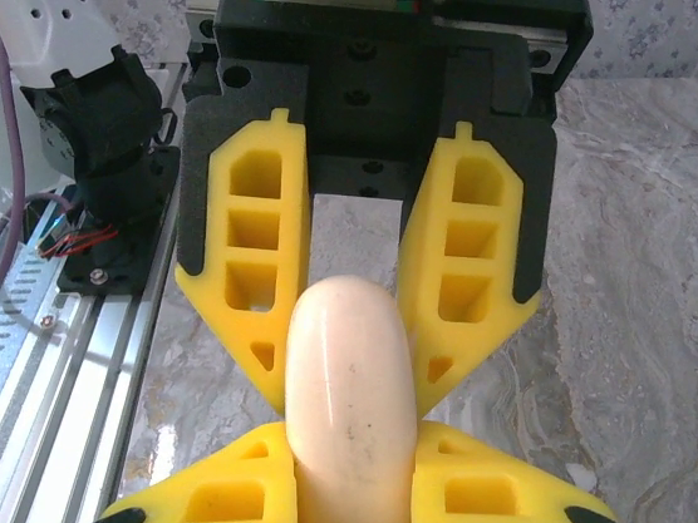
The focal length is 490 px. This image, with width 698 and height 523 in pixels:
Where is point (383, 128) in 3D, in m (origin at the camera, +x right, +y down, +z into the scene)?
(0.009, -0.036, 0.134)

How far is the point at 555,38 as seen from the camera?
0.118 metres

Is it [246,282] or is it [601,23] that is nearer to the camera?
[246,282]

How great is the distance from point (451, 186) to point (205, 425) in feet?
0.930

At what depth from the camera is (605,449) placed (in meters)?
0.322

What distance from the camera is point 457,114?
106 mm

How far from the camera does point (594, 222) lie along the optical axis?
0.476m

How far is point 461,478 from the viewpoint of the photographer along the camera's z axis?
0.071 metres

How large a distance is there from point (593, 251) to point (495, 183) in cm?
39.3

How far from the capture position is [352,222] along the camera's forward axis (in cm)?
46.7

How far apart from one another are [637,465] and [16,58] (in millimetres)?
490

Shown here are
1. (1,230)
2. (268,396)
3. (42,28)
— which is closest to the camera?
(268,396)

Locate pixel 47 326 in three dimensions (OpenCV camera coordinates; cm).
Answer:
(-23.6, 5.1, 37.8)

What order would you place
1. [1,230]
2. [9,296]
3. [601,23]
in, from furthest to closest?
[601,23] > [1,230] > [9,296]

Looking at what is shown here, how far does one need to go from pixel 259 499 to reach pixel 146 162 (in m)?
0.413

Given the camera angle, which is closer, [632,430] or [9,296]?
[632,430]

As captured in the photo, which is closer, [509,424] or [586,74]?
[509,424]

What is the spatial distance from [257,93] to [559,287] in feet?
1.229

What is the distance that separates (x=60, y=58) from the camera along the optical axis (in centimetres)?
32.7

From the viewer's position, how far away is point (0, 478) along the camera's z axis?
0.301 m

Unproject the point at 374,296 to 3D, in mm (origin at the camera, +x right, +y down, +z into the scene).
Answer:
(4, 6, 84)

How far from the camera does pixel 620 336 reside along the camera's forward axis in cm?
38.4

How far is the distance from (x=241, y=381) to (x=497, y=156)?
29.1 centimetres
